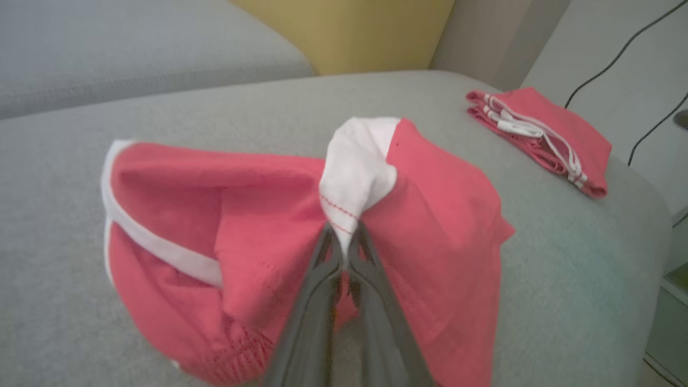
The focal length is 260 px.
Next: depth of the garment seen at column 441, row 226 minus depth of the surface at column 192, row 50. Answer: -315 mm
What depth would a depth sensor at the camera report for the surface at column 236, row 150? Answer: 218 mm
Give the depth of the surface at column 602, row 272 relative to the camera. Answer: 226 mm
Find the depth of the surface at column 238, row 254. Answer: 105 mm
